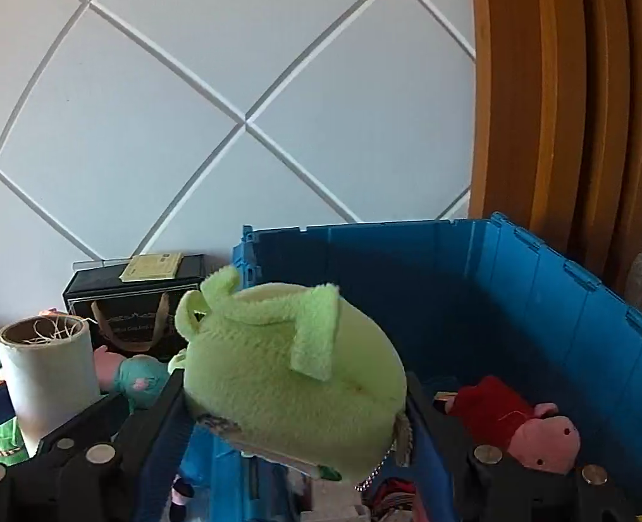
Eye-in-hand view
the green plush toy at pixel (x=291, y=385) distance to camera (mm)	92
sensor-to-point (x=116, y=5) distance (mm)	541
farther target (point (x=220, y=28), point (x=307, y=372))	point (x=220, y=28)
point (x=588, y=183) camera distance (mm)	652
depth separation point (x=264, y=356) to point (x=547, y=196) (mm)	538
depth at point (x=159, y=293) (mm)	651
